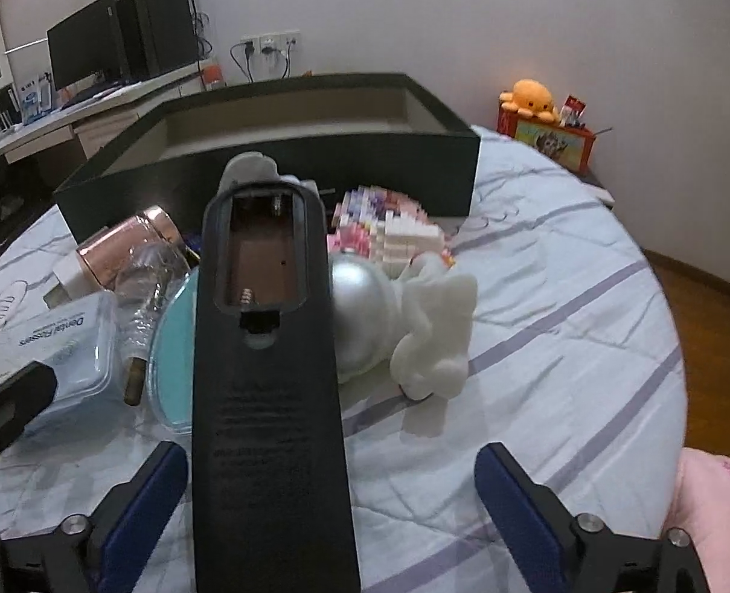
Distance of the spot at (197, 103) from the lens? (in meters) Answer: 0.359 meters.
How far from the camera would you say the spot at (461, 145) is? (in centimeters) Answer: 20.3 centimeters.
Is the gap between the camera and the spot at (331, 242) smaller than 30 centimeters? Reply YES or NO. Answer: YES.
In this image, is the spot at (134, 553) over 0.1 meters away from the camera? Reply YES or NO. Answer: NO.
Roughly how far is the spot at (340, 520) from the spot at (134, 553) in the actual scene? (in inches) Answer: 2.1 inches.
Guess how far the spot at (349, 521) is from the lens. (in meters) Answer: 0.084 meters.
